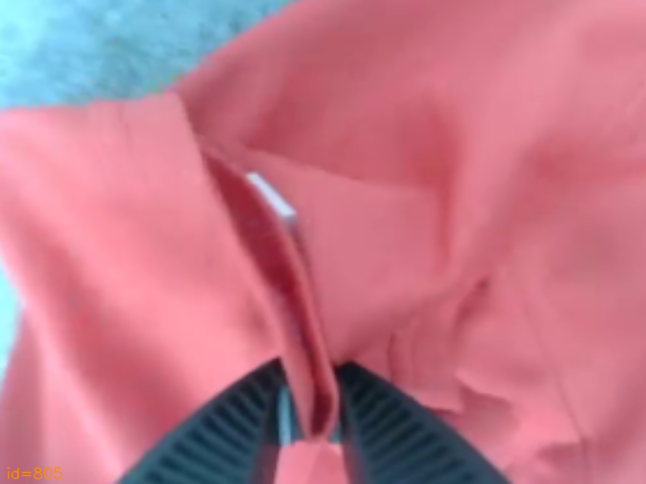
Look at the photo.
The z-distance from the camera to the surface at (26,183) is fifteen centimetres.
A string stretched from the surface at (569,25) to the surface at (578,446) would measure eleven centimetres.
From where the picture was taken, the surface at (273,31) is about fifteen centimetres away.
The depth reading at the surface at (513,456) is sixteen centimetres.
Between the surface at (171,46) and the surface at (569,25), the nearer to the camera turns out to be the surface at (569,25).
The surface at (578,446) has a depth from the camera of sixteen centimetres.
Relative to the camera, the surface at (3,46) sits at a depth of seventeen centimetres.
